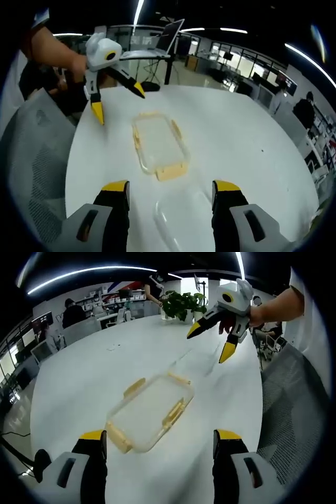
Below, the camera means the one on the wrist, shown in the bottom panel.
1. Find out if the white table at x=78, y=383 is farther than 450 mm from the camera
No.
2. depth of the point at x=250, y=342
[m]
Around 0.55 m.
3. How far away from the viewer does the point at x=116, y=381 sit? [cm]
Around 28 cm.
